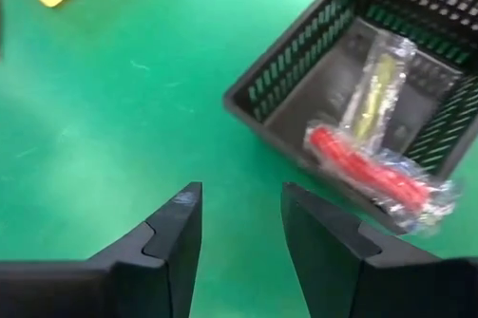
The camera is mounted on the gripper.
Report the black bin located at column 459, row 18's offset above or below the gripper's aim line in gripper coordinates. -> 6.4 centimeters up
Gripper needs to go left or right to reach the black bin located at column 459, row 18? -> right
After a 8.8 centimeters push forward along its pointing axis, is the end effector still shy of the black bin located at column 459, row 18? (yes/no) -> Yes
